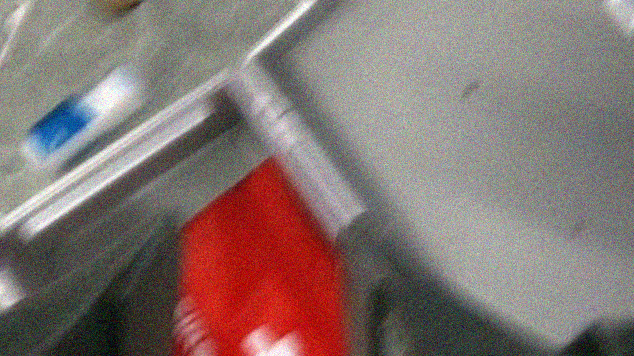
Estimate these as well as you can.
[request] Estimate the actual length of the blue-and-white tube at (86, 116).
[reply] 8.2cm
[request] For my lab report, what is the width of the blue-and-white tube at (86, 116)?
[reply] 3.3cm
